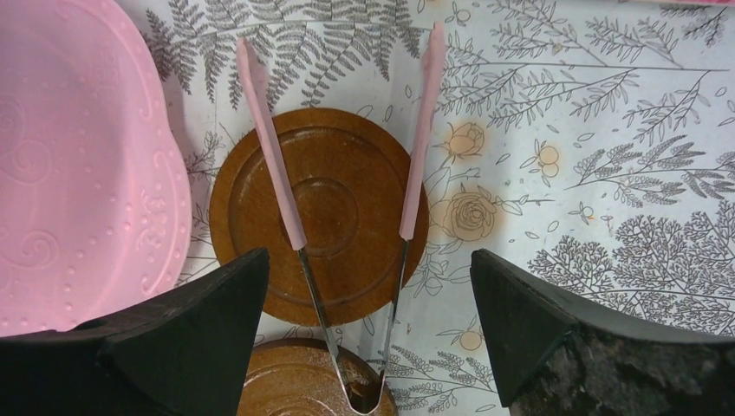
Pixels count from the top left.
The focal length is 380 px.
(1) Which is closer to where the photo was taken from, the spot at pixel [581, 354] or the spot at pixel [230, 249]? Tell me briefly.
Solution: Should be the spot at pixel [581, 354].
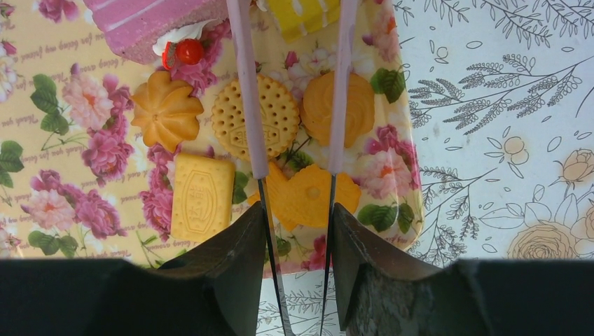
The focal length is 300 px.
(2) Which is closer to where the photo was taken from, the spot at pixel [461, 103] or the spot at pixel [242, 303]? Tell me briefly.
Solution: Should be the spot at pixel [242, 303].
